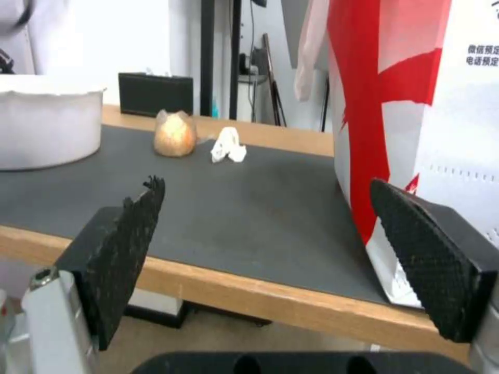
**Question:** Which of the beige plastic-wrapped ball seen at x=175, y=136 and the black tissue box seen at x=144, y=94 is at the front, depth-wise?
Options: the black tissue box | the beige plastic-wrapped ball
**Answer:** the beige plastic-wrapped ball

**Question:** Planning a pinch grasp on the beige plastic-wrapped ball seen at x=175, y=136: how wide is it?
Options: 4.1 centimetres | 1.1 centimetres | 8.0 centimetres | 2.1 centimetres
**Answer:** 8.0 centimetres

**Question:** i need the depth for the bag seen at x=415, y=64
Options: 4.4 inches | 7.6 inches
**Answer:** 7.6 inches

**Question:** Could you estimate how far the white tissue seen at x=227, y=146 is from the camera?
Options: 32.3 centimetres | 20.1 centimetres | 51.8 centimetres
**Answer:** 51.8 centimetres

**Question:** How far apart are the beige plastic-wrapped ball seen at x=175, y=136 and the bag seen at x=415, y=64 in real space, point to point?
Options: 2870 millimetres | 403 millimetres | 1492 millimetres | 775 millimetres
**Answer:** 403 millimetres

